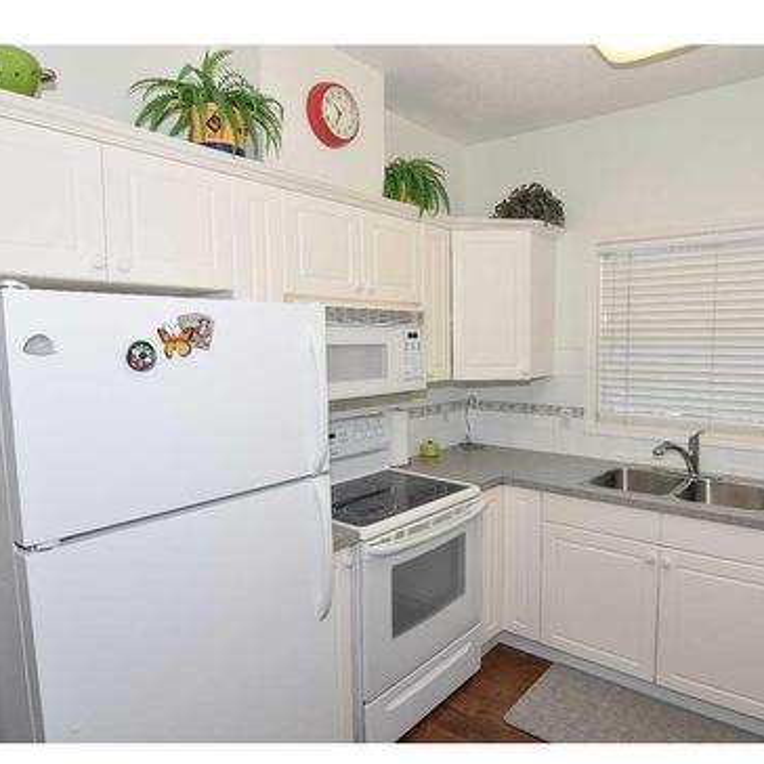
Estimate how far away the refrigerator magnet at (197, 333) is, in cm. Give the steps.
Edges: (193, 312), (193, 349)
Actual size ~ 8.8 cm
Apparent size = 349 - 312 = 37 px
Focal length ~ 550 px
Depth = focal length * actual size / apparent size = 550 * 8.8 / 37 = 130.8 cm
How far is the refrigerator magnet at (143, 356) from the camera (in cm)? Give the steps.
Edges: (141, 340), (141, 372)
Actual size ~ 7.1 cm
Apparent size = 372 - 340 = 32 px
Depth = focal length * actual size / apparent size = 550 * 7.1 / 32 = 122.0 cm
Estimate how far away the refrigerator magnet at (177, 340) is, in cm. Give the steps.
Edges: (157, 336), (194, 336)
Actual size ~ 8.4 cm
Apparent size = 194 - 157 = 37 px
Depth = focal length * actual size / apparent size = 550 * 8.4 / 37 = 124.9 cm
